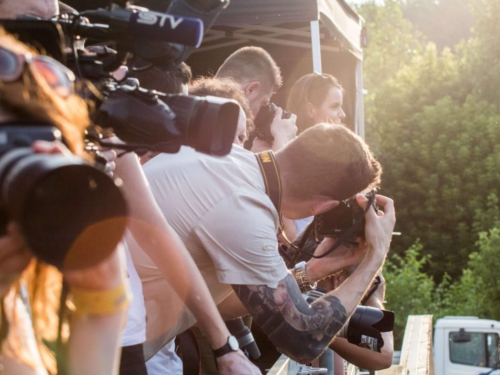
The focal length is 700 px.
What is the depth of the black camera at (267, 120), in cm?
373.2
